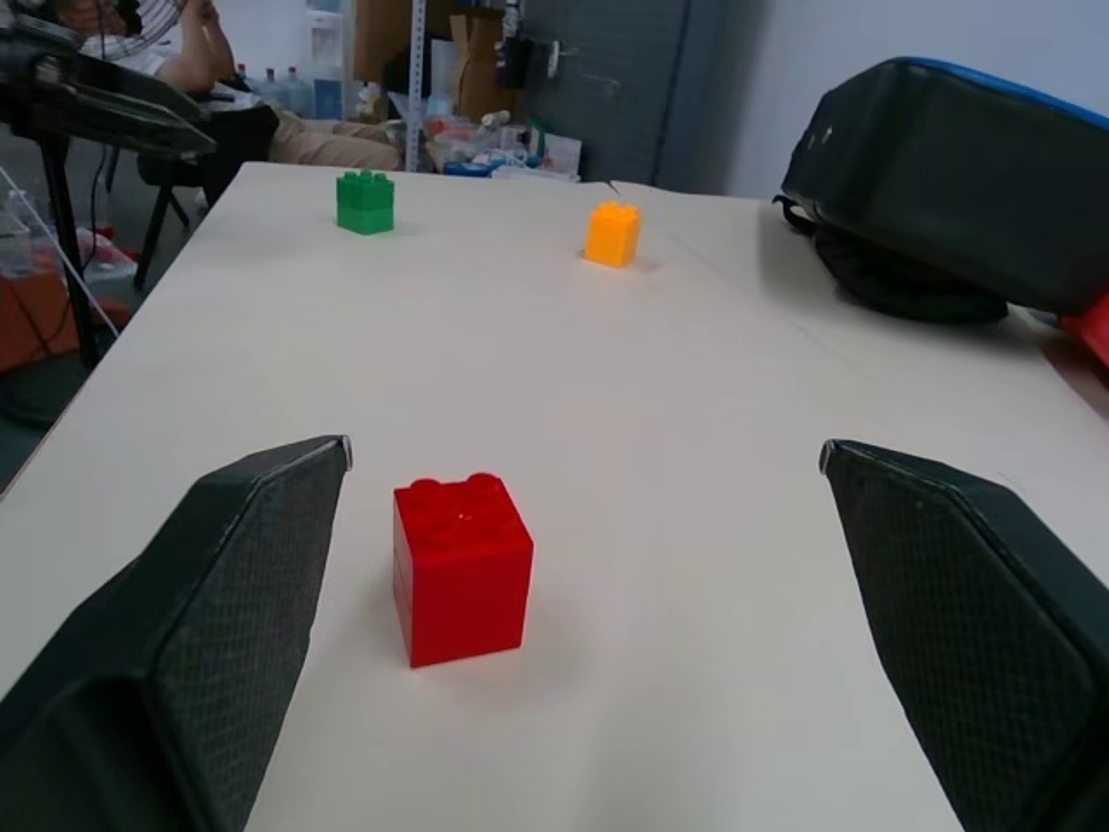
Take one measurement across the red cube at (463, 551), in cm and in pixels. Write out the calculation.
True span ≈ 5.0 cm
Opposite edges: (461, 481), (467, 658)
Span in pixels = √((467 - 461)² + (658 - 481)²) = 177 px
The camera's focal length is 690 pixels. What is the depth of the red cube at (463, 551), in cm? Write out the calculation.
Depth = focal length × true span / span in pixels = 690 × 5.0 / 177 = 19.5 cm
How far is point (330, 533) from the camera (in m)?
0.096
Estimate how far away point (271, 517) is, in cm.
7.4
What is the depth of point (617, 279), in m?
0.518
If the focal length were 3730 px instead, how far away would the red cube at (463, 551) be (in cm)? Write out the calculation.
Depth = focal length × true span / span in pixels = 3730 × 5.0 / 177 = 105.4 cm
